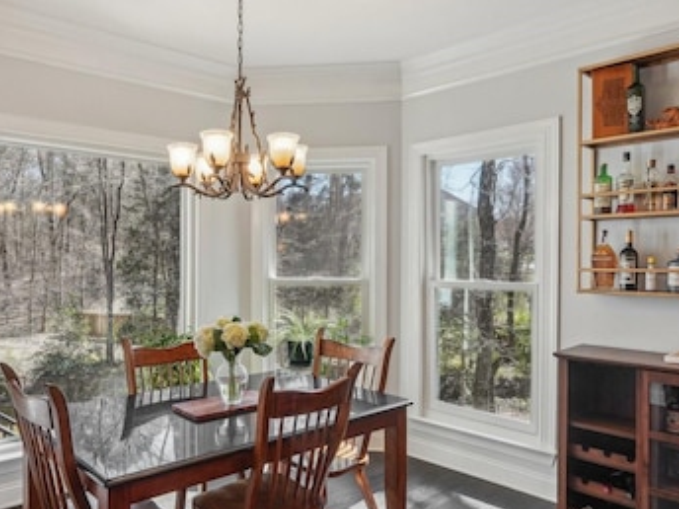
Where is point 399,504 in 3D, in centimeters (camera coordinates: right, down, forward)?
(25, 110, 269)

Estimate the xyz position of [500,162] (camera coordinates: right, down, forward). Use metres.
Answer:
(0.95, -0.56, 3.91)

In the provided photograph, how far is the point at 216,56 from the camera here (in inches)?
152

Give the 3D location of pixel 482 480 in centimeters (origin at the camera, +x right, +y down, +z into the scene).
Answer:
(84, 139, 383)

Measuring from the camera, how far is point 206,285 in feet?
13.2

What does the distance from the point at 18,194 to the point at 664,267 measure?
3367mm

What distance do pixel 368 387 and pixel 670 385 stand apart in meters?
1.29

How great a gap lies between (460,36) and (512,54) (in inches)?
12.3

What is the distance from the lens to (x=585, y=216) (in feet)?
10.9

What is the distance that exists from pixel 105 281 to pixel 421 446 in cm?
238

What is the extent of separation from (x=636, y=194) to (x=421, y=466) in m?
2.07

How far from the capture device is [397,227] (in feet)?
13.8

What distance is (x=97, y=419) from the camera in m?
2.23

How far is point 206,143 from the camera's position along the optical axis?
90.7 inches

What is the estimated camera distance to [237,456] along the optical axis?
2.01 m

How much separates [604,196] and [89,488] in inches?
108

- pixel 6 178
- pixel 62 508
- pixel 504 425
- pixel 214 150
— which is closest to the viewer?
pixel 62 508

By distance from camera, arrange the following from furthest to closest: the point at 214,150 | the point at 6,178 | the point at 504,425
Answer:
1. the point at 504,425
2. the point at 6,178
3. the point at 214,150

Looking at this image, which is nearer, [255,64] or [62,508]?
[62,508]

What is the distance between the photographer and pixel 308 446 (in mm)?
2091

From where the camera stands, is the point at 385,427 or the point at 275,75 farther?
the point at 275,75

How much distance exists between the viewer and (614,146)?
3346 mm

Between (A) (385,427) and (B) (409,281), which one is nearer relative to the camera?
(A) (385,427)
